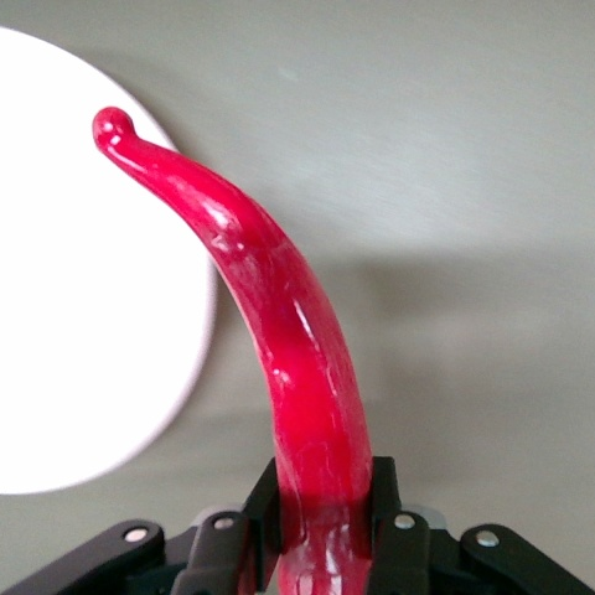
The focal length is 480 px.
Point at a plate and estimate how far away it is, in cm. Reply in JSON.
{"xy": [87, 284], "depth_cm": 22.3}
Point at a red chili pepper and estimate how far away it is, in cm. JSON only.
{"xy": [324, 455], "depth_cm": 12.3}
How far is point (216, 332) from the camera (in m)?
0.23
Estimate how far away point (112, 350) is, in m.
0.23
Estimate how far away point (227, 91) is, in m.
0.21
